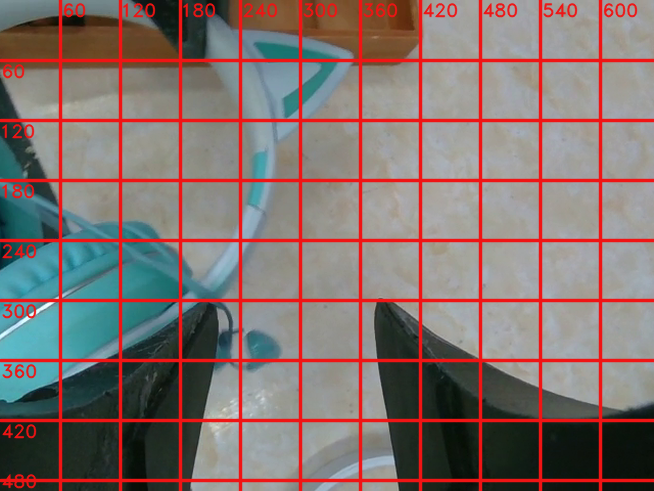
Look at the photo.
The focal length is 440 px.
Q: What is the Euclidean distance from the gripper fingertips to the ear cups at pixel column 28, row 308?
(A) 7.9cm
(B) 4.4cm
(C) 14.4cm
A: A
